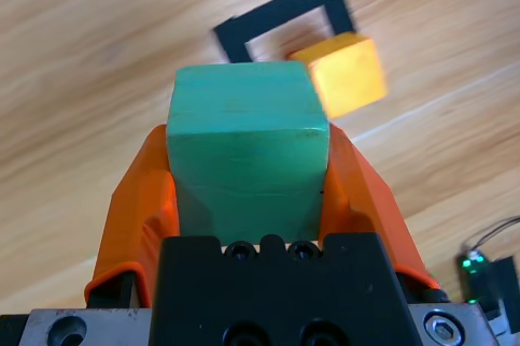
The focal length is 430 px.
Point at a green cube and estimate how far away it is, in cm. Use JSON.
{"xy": [247, 142], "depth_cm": 11.8}
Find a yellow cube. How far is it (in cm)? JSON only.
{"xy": [341, 73], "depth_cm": 25.2}
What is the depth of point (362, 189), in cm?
11.1
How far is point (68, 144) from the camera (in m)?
0.330
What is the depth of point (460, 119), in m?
0.351
